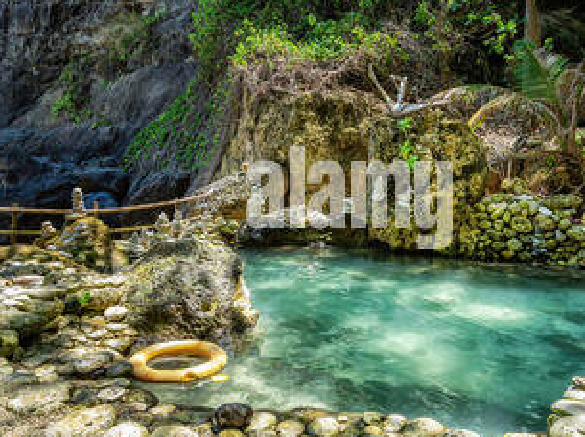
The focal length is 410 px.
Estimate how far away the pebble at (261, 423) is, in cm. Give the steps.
Edge pixels: (245, 430), (276, 415)
True size ≈ 22.0 cm
Apparent size = √((276 − 245)² + (430 − 415)²) = 34 px
Distance = focal length × true size / apparent size = 410 × 22.0 / 34 = 265.3 cm
